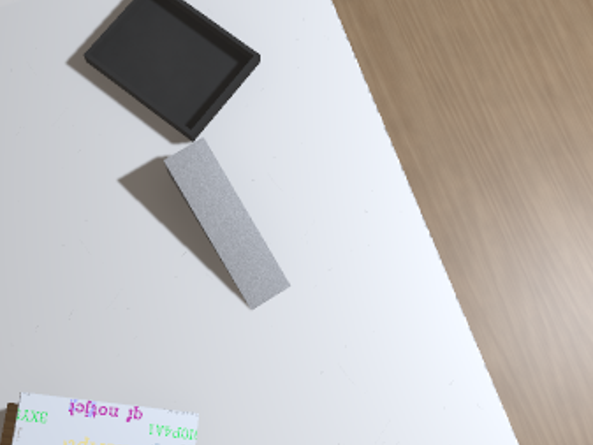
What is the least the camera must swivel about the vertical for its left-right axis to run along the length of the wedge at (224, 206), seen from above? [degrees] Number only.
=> 58
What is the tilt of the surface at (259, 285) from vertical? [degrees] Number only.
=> 74
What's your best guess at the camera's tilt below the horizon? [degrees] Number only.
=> 77
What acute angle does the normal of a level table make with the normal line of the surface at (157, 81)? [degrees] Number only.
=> 0
